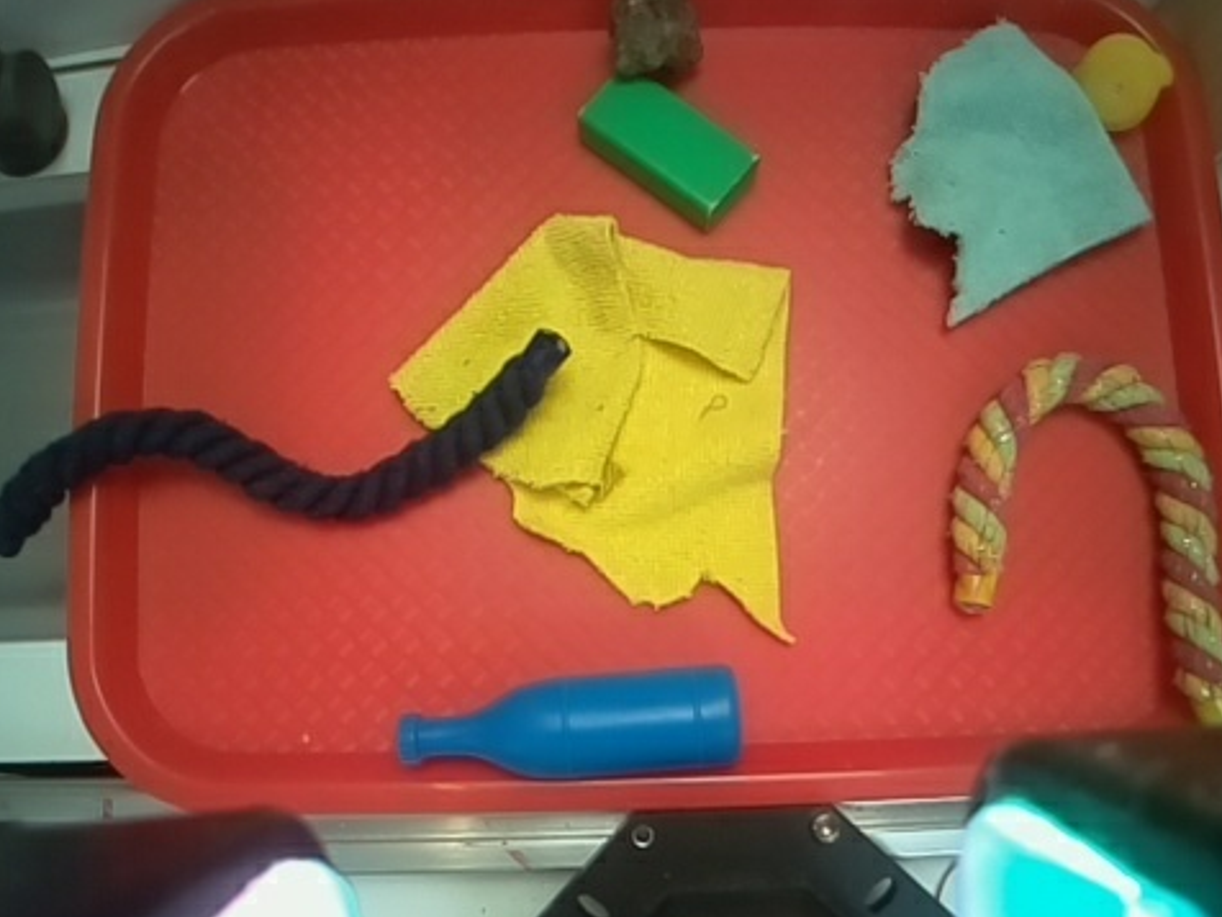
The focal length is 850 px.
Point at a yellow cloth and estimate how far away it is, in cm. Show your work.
Location: (635, 412)
Edge pixels: (578, 553), (667, 250)
Span in the image = sqrt((667 - 578)^2 + (553 - 250)^2) = 316 px
Actual span ≈ 12.5 cm
Depth = focal length * actual span / span in the image = 850 * 12.5 / 316 = 33.6 cm
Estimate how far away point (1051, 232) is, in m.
0.329
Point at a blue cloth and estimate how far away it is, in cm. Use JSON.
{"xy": [1015, 170], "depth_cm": 33.1}
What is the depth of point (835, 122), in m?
0.342
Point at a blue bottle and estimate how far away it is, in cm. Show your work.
Location: (584, 723)
Edge pixels: (396, 742), (739, 716)
Span in the image = sqrt((739 - 396)^2 + (742 - 716)^2) = 344 px
Actual span ≈ 12.4 cm
Depth = focal length * actual span / span in the image = 850 * 12.4 / 344 = 30.6 cm
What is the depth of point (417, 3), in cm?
33.3
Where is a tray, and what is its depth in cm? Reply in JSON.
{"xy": [275, 147], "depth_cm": 34.3}
